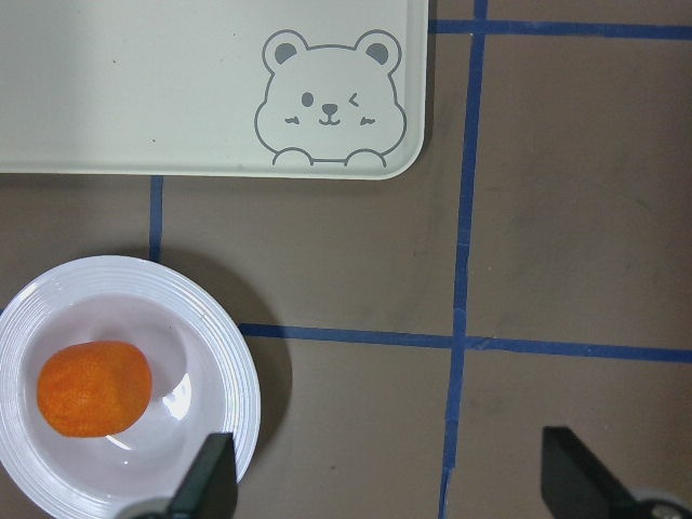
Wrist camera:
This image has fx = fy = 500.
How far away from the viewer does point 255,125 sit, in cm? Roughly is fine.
39

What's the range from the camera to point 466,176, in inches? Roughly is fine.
15

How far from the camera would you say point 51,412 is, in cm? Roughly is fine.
36

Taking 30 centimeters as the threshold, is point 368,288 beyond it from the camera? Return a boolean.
true

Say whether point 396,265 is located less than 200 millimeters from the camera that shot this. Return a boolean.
false

